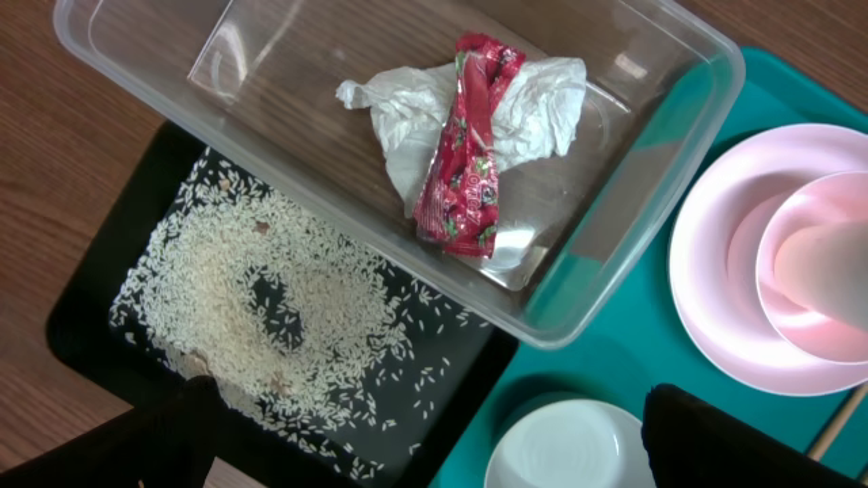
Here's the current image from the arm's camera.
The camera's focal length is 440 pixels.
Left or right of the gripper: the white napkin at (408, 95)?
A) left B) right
A) left
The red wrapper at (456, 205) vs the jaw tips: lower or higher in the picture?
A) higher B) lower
A) higher
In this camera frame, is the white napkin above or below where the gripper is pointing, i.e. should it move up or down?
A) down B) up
B) up
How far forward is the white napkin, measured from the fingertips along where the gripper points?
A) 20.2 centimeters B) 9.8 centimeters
A) 20.2 centimeters
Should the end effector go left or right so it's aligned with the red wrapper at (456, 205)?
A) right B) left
A) right
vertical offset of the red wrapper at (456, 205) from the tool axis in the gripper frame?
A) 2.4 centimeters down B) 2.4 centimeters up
A) 2.4 centimeters down
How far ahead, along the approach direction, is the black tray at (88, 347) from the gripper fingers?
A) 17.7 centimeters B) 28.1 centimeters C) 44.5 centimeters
A) 17.7 centimeters
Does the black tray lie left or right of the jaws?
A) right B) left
B) left
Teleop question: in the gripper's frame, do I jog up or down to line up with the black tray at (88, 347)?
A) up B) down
B) down
